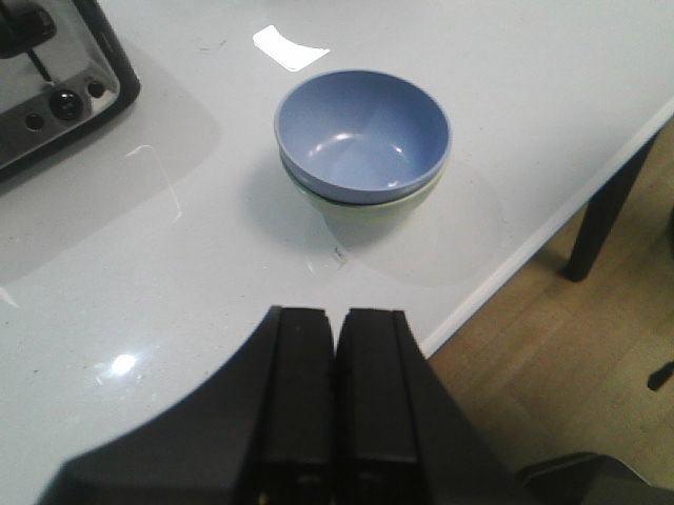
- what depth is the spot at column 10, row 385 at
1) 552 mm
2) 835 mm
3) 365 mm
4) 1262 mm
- 3
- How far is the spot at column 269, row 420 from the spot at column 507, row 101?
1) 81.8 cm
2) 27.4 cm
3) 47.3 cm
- 3
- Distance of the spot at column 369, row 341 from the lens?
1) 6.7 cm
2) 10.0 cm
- 2
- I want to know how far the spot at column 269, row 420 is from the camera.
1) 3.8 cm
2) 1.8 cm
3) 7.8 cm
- 3
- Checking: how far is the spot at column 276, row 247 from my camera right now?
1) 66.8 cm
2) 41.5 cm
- 2
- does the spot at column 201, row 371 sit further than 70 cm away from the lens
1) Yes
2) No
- 2
